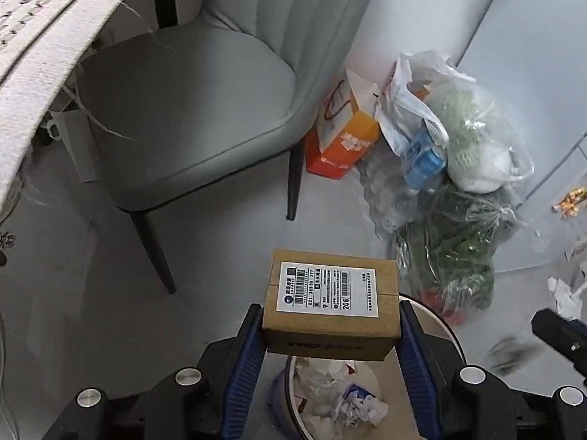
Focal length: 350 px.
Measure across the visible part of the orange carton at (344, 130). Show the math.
Real size ≈ 32.2 cm
Opposite edges: (320, 175), (371, 82)
Size in the image = sqrt((371 - 320)^2 + (175 - 82)^2) = 106 px
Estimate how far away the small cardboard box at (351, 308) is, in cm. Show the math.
Real size ≈ 4.5 cm
Opposite edges: (266, 300), (398, 313)
Size in the image = sqrt((398 - 266)^2 + (313 - 300)^2) = 133 px
Depth = focal length * real size / size in the image = 350 * 4.5 / 133 = 11.8 cm
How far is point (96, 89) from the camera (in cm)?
49.3
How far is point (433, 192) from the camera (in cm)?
80.9
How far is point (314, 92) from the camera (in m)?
0.52
